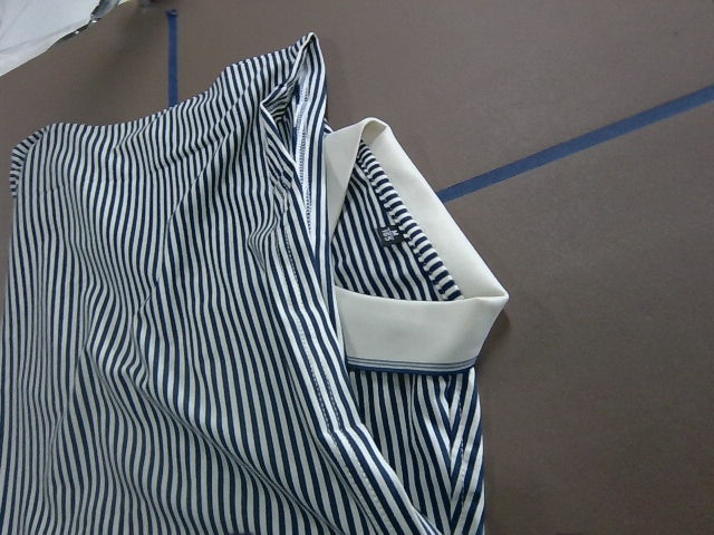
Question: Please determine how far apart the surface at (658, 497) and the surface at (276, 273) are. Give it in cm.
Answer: 22.0 cm

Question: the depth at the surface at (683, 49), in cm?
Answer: 31.1 cm

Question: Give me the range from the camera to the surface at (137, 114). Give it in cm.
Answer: 48.3 cm

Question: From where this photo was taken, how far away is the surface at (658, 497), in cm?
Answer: 21.9 cm

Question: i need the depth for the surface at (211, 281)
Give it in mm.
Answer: 352 mm

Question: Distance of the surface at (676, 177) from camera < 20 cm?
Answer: No

